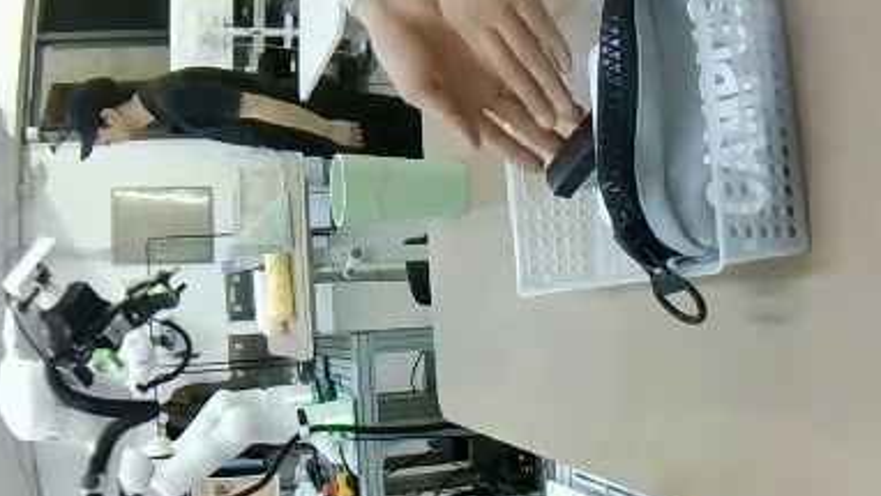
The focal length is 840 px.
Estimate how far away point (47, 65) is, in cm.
395.9
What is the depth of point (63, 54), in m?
3.979
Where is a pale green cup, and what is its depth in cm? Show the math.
Location: (374, 188)
Opposite edges: (400, 160), (400, 220)
Size in the image = 220 − 160 = 60 px
Real size ≈ 6.7 cm
Depth = focal length × real size ÷ size in the image = 840 × 6.7 ÷ 60 = 93.8 cm
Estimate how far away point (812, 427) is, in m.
0.504
